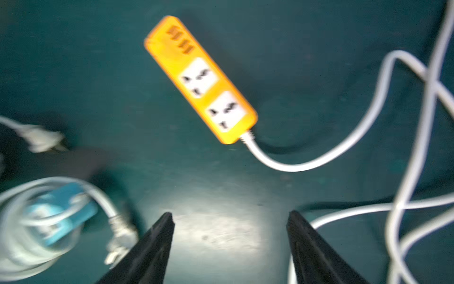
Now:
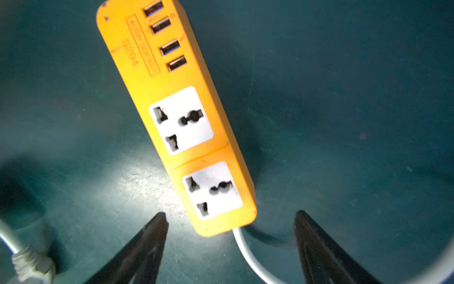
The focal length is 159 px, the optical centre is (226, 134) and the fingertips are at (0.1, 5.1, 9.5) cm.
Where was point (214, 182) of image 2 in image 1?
[225, 106]
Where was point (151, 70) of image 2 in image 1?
[175, 57]
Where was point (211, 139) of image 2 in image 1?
[216, 81]
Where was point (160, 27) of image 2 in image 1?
[175, 36]
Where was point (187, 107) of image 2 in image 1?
[199, 69]
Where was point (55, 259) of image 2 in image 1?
[137, 226]
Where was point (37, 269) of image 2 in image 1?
[128, 227]
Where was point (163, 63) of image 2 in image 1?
[181, 52]
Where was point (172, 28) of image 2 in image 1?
[181, 34]
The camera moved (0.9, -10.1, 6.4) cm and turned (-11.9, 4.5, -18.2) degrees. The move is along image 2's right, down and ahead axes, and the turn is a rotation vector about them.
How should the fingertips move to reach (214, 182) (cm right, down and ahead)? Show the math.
Match in image 1: (225, 106)
Lens distortion: small
Without the rotation = (225, 106) rotated by (11.9, -4.5, 18.2) degrees = (227, 70)
Parallax in y = 70 - 182 = -112 px
Pixels from centre = 70 - 134 = -64 px
Depth = (focal length * move down - pixels from centre * move ahead) / parallax = (159 * (-10.1) - (-64) * 6.4) / (-112) = (-1605.9 - (-409.6)) / (-112) = -1196.3 / (-112) = 10.7 cm
Right of the camera ~ -0.8 cm
Down from the camera ~ 3.0 cm
From the fingertips = (right, down, depth) - fingertips = (-0.8, 3.0, 10.7) - (0.1, 5.1, 9.5) = (-0.9, -2.1, 1.2) cm
Between the fingers? no
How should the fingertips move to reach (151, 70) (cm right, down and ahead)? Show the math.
Match in image 1: (175, 57)
Lens distortion: small, but non-square pixels can throw off triangulation
Estimated depth ~ 9.8 cm
Right of the camera ~ -4.6 cm
Down from the camera ~ -3.7 cm
From the fingertips = (right, down, depth) - fingertips = (-4.6, -3.7, 9.8) - (0.1, 5.1, 9.5) = (-4.7, -8.8, 0.3) cm
Between the fingers? no
